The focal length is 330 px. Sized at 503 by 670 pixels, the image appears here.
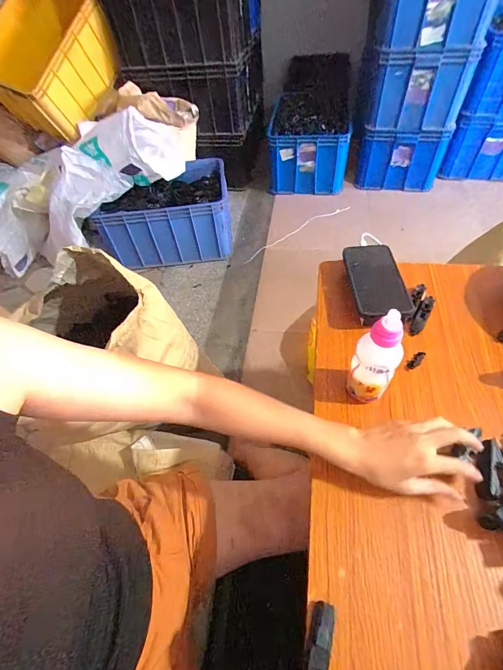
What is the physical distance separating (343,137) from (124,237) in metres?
1.26

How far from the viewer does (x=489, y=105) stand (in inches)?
63.75

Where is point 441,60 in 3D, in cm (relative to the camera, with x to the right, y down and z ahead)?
(81.9, -118.4, 144.1)

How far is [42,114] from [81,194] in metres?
0.74

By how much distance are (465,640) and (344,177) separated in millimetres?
2131

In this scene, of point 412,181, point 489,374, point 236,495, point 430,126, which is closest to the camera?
point 489,374

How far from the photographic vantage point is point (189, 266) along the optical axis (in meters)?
1.70

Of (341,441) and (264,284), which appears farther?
(264,284)

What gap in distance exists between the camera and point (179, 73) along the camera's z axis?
5.722ft

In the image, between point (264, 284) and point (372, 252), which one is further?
point (264, 284)

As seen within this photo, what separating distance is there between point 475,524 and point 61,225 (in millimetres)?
1794

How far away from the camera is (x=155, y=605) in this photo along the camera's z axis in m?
0.44

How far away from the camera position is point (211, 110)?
1.84 m

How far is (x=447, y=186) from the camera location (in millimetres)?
1942

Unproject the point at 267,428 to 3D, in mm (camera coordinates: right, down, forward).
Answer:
(18, 106, 381)

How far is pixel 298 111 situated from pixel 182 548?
207.2cm

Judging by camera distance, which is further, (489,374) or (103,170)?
(103,170)

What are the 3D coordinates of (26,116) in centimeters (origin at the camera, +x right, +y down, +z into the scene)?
(-119.5, -116.2, 177.4)

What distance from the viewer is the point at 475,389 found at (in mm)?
467

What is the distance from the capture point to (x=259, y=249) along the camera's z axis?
1728 millimetres

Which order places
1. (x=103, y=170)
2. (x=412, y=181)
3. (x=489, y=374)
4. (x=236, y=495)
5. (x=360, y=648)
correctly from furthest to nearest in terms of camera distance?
(x=412, y=181), (x=103, y=170), (x=236, y=495), (x=489, y=374), (x=360, y=648)

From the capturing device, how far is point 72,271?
686 millimetres

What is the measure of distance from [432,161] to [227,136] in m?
1.13
